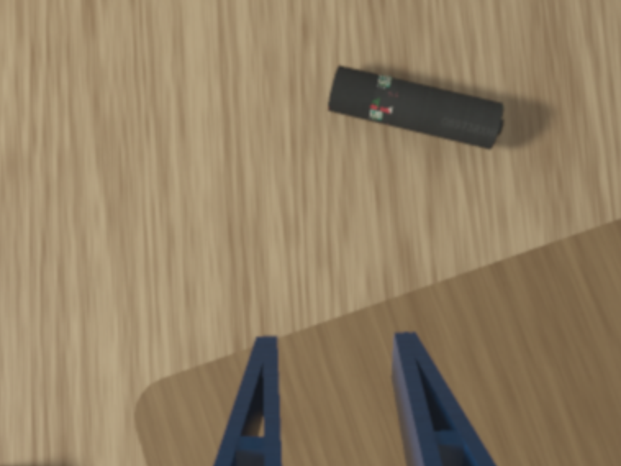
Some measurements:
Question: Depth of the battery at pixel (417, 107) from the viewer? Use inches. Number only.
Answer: 10.1

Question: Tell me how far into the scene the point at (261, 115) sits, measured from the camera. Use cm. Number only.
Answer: 27.2

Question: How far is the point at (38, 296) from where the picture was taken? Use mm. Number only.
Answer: 271

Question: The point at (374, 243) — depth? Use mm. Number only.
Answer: 267

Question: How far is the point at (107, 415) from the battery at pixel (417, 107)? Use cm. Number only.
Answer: 13.1

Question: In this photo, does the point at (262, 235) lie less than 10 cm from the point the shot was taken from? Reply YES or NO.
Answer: NO

